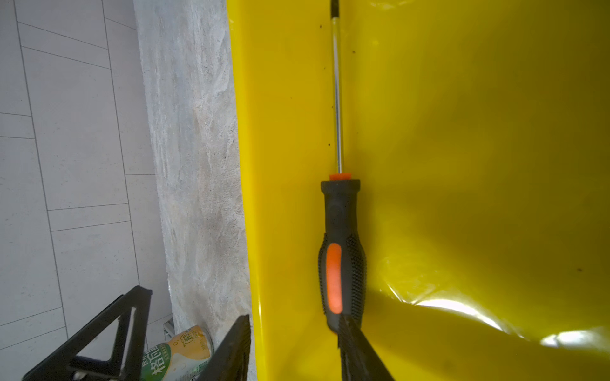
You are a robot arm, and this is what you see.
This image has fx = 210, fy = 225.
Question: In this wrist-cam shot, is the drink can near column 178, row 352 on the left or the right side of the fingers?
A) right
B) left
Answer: B)

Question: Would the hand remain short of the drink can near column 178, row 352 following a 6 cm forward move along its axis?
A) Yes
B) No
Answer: A)

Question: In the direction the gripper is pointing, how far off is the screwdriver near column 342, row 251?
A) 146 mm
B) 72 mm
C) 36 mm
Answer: C)

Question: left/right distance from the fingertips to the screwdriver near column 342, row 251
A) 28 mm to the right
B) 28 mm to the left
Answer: A)

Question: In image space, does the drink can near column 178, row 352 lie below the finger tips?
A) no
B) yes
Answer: B)

